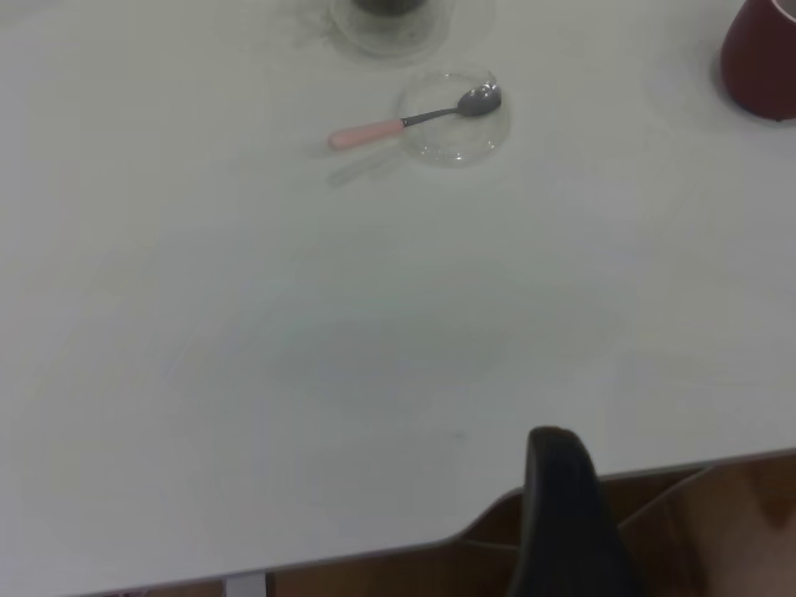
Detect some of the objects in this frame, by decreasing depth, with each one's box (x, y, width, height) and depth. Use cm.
clear glass cup: [331, 0, 123, 57]; 59.3 cm
spoon with pink handle: [328, 83, 173, 66]; 57.9 cm
clear glass saucer: [398, 63, 112, 102]; 57.0 cm
dark red cup: [720, 0, 76, 121]; 53.4 cm

